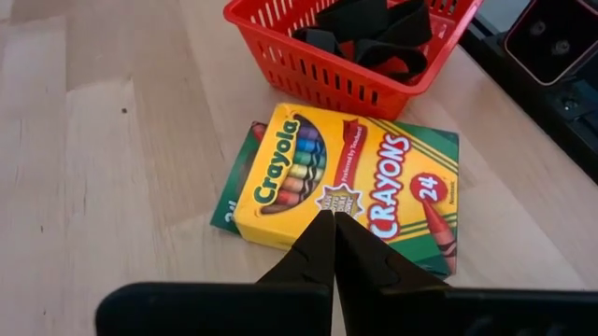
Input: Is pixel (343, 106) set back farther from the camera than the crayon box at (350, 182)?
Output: Yes.
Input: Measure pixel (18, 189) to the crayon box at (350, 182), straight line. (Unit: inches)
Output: 8.1 inches.
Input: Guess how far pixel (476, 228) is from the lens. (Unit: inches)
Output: 6.4 inches.
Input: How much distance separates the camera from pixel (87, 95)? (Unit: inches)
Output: 8.9 inches.
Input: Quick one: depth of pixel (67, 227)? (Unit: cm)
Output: 17.4 centimetres.
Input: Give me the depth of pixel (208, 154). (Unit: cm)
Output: 19.4 centimetres.
